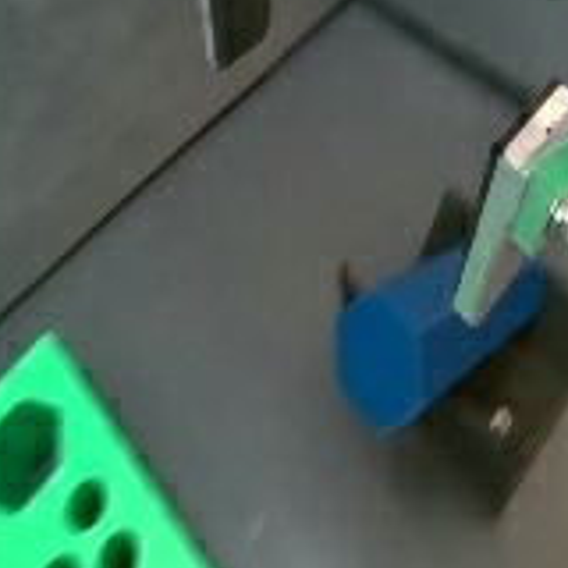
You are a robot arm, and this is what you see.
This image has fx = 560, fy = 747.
Can the camera see the fixture right now?
Answer: yes
If I'm looking through this camera, how far away is the point at (x=62, y=552)?
Answer: 298 mm
